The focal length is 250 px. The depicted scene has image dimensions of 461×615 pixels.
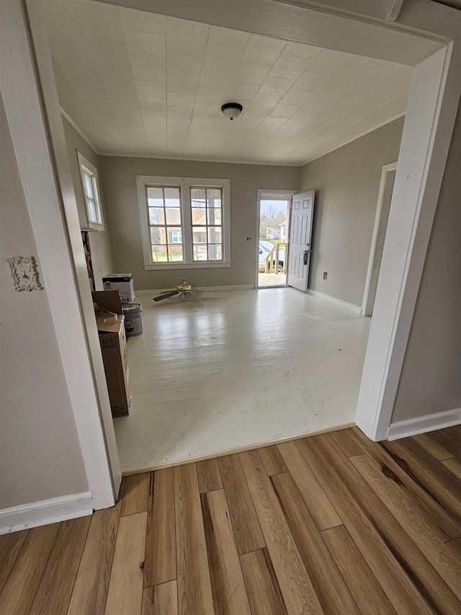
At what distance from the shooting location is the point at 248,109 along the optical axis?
2.79 metres

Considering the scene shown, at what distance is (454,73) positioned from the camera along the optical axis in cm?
102

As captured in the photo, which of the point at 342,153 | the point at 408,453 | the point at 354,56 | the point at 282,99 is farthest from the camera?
the point at 342,153

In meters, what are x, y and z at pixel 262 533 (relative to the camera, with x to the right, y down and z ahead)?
(0.14, 0.97, 1.07)

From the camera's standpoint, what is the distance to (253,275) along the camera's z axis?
5668mm

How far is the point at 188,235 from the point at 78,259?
4464mm

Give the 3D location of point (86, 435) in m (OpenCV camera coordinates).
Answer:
(-0.59, 0.53, 1.03)

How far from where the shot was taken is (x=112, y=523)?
3.61ft

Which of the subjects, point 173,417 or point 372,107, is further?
point 372,107

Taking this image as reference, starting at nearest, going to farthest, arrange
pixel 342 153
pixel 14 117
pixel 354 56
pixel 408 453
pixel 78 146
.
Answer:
pixel 14 117
pixel 408 453
pixel 354 56
pixel 78 146
pixel 342 153

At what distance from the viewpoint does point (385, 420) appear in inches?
58.8

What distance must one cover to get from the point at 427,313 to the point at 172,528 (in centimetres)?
164

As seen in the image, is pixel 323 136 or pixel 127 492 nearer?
pixel 127 492

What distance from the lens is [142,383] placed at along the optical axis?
2.13 meters

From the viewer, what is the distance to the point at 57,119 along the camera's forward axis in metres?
0.81

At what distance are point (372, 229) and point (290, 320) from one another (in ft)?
5.67

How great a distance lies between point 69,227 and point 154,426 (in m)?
1.34

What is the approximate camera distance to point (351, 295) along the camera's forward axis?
4047 millimetres

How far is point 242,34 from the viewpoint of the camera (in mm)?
1728

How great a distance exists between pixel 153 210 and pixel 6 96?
15.0 feet

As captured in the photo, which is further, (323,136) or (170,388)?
(323,136)

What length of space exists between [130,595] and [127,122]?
415cm

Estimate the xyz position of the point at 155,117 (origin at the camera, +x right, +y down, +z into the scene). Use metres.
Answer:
(-0.90, -2.29, 2.99)
